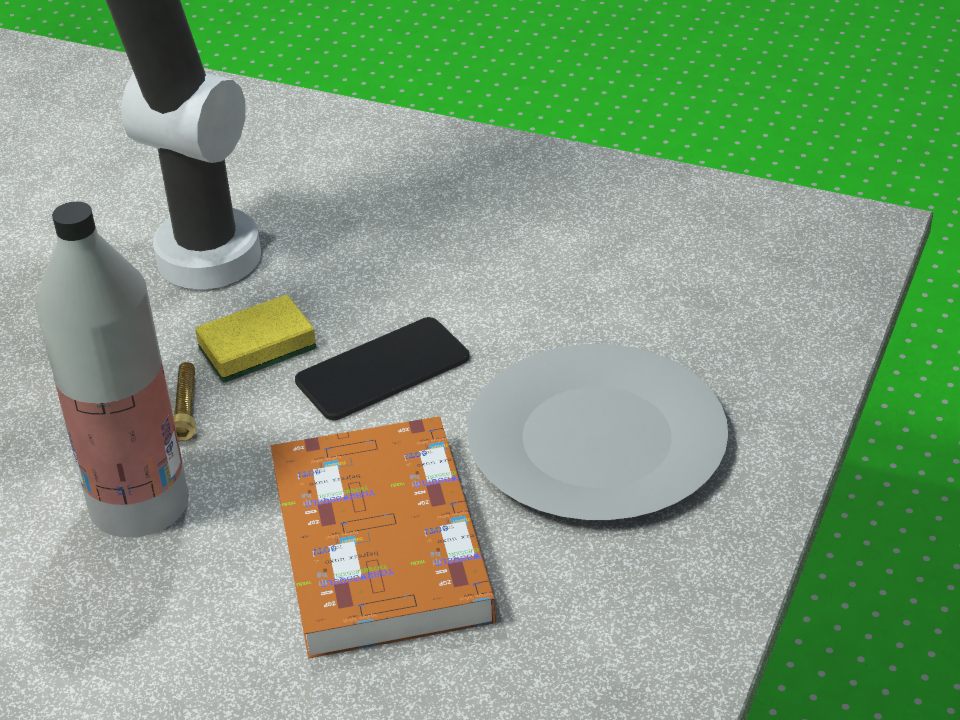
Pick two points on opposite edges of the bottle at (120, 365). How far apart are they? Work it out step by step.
True span ≈ 8.5 cm
Opposite edges: (54, 379), (160, 358)
Span in pixels = √((160 − 54)² + (379 − 358)²) = 108 px
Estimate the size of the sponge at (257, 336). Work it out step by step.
True span ≈ 10.2 cm
Opposite edges: (205, 356), (306, 319)
Span in pixels = √((306 − 205)² + (356 − 319)²) = 108 px
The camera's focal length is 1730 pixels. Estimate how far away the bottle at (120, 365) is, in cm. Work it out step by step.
Depth = focal length × true span / span in pixels = 1730 × 8.5 / 108 = 136.2 cm
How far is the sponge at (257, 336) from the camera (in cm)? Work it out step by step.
Depth = focal length × true span / span in pixels = 1730 × 10.2 / 108 = 163.4 cm
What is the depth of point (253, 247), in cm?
175.8
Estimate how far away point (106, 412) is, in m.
1.395
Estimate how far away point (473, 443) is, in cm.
154.1
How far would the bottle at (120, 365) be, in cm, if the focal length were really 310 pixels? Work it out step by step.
Depth = focal length × true span / span in pixels = 310 × 8.5 / 108 = 24.4 cm
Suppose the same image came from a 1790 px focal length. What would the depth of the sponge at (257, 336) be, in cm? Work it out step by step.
Depth = focal length × true span / span in pixels = 1790 × 10.2 / 108 = 169.1 cm
